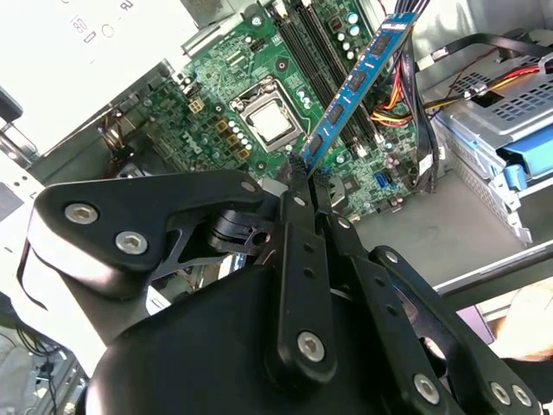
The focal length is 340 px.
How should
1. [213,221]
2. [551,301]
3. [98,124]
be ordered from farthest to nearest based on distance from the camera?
[551,301], [98,124], [213,221]

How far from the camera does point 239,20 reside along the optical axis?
0.301 meters

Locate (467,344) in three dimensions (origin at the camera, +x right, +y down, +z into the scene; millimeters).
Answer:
(50, 36, 89)

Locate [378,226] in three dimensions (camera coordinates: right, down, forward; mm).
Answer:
(114, 23, 379)

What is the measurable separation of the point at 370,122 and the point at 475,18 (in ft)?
0.419

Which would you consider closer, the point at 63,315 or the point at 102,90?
the point at 63,315

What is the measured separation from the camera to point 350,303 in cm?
9.0

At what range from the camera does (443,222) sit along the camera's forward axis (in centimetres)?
33.2

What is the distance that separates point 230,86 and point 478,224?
26.1 centimetres

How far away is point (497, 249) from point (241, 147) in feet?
0.821

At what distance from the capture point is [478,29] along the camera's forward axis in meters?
0.310

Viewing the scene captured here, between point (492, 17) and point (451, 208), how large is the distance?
6.97 inches

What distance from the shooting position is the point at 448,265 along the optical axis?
0.950 ft

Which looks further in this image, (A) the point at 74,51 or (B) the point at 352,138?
(B) the point at 352,138

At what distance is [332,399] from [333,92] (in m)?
0.302

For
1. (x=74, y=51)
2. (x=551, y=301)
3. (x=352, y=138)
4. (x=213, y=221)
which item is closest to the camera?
(x=213, y=221)

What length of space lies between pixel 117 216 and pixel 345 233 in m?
0.072

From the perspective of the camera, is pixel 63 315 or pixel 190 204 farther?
pixel 190 204

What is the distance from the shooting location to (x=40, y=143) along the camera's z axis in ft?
0.696

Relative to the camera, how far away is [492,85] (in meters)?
0.262

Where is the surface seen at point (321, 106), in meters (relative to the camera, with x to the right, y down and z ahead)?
(0.046, -0.097, 0.335)

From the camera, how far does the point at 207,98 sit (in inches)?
13.13

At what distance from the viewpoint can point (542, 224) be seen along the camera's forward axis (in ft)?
0.819
